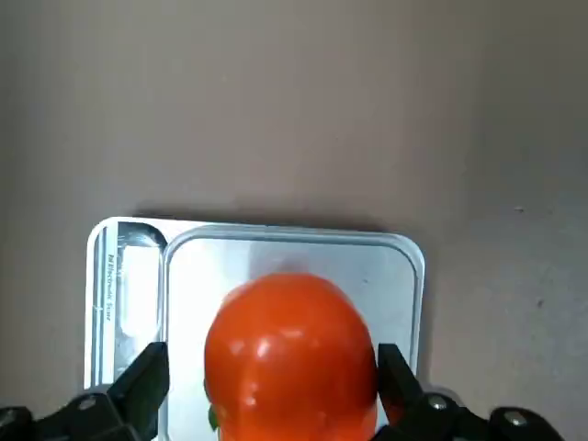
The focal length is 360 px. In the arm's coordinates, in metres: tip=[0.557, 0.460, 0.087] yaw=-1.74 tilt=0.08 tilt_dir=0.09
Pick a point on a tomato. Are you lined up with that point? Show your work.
Tomato: at (289, 353)
Spot straight below the gripper: (275, 346)
Offset right in the image ≈ 0.008 m
Offset up in the image ≈ 0.011 m
Image right, in the arm's axes = (cos(yaw), sin(yaw)) = (cos(-1.74), sin(-1.74)) = (-0.168, -0.986)
Image up, in the arm's axes = (-sin(yaw), cos(yaw)) = (0.986, -0.168)
Move = offset right * image right + offset up * image up = 0.008 * (-0.168, -0.986) + 0.011 * (0.986, -0.168) = (0.010, -0.010) m
New position = tip + move = (0.557, 0.460) + (0.010, -0.010) = (0.567, 0.450) m
Distance to move = sqrt(0.010^2 + (-0.010)^2) = 0.014 m
Lined up (within 0.02 m)? 0.014 < 0.02, so yes
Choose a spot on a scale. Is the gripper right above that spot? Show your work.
Scale: at (388, 276)
Spot straight below the gripper: (275, 346)
Offset right in the image ≈ 0.061 m
Offset up in the image ≈ 0.021 m
Image right, in the arm's axes = (cos(yaw), sin(yaw)) = (cos(-1.74), sin(-1.74)) = (-0.168, -0.986)
Image up, in the arm's axes = (-sin(yaw), cos(yaw)) = (0.986, -0.168)
Move = offset right * image right + offset up * image up = 0.061 * (-0.168, -0.986) + 0.021 * (0.986, -0.168) = (0.010, -0.064) m
New position = tip + move = (0.557, 0.460) + (0.010, -0.064) = (0.567, 0.396) m
Distance to move = sqrt(0.010^2 + (-0.064)^2) = 0.065 m
Lined up (within 0.02 m)? 0.065 >= 0.02, so no
